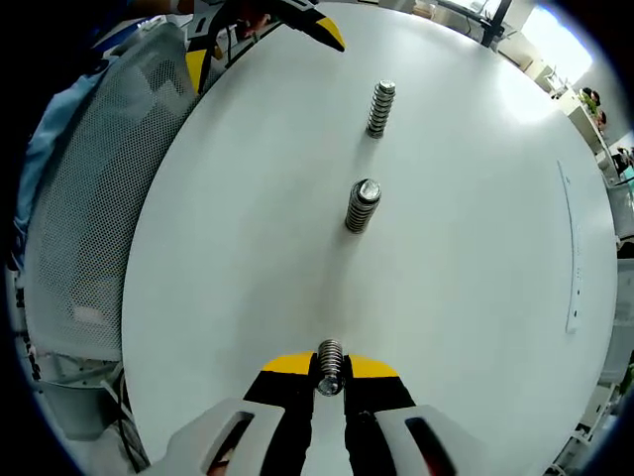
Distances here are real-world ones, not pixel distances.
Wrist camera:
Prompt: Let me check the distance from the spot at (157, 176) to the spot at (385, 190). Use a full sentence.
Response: The distance of the spot at (157, 176) from the spot at (385, 190) is about 9.4 inches.

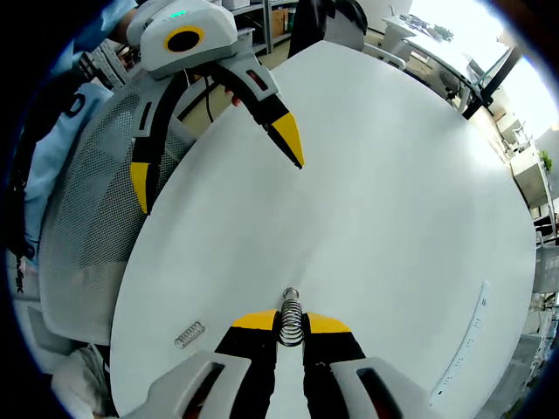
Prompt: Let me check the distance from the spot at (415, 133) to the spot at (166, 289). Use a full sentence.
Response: The distance of the spot at (415, 133) from the spot at (166, 289) is about 18.5 inches.

